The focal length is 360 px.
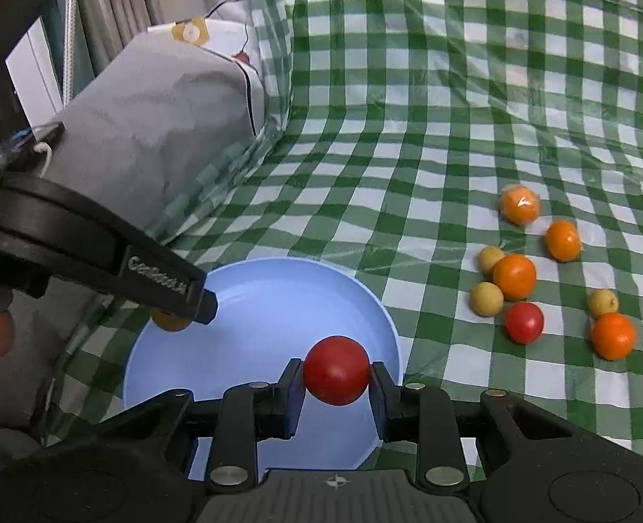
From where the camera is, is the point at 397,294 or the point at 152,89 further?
the point at 152,89

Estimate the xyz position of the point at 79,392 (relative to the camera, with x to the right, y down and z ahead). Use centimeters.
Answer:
(-20.5, 10.5, 24.4)

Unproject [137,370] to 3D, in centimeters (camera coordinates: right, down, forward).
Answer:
(-13.8, 7.9, 24.0)

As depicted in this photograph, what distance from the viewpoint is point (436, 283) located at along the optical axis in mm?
297

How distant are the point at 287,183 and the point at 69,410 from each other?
0.332 meters

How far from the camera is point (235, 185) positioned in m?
0.437

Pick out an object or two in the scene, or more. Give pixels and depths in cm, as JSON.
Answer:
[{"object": "red tomato", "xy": [337, 369], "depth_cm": 12.7}]

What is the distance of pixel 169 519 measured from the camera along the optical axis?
0.135ft

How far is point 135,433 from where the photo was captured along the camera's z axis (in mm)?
72

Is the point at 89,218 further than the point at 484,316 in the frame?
No

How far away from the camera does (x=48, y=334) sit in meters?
0.254

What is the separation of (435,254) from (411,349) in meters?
0.104

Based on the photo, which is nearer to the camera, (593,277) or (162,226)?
(593,277)

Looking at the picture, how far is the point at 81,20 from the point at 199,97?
49.8 centimetres

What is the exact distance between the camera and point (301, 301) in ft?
0.933

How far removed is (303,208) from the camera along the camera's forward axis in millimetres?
378

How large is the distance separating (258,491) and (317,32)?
579 mm

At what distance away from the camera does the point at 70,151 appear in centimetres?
27.4
